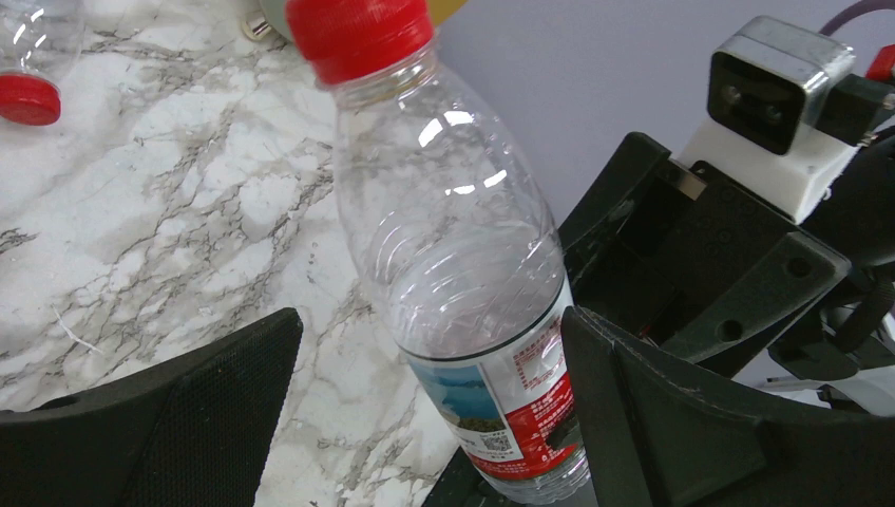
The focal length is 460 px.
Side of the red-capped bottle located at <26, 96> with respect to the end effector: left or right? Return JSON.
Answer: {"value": "left"}
